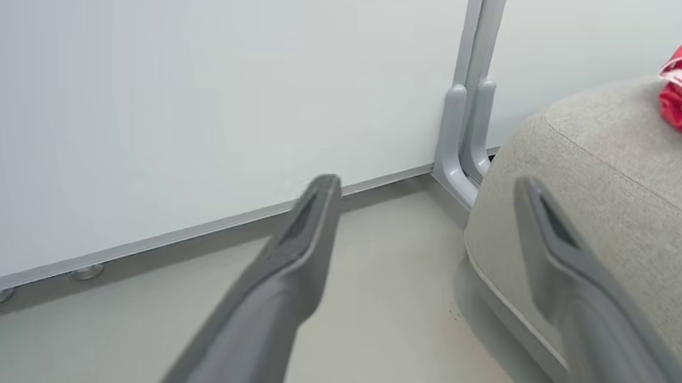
Does pixel (408, 214) fall at a range of less than 100 centimetres from the camera?
Yes

the depth at pixel (635, 52)? In cm, please.
~84.6 centimetres

camera to pixel (540, 94) distance pls
In cm, please.
~79.7 centimetres

